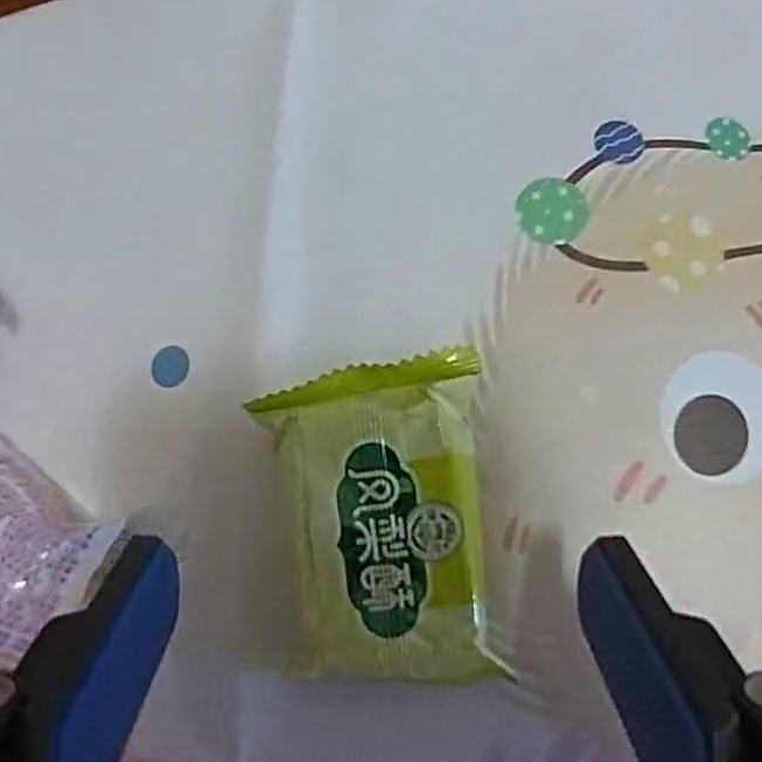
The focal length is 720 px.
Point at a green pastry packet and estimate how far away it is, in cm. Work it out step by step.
Pixel: (377, 459)
Edge pixels: (359, 365), (413, 679)
Size in the image = sqrt((413 - 359)^2 + (679 - 365)^2) = 319 px
Physical size ≈ 6.4 cm
Depth = focal length * physical size / size in the image = 720 * 6.4 / 319 = 14.4 cm
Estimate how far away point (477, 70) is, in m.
0.174
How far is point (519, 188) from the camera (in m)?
0.165
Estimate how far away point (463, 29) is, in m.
0.178
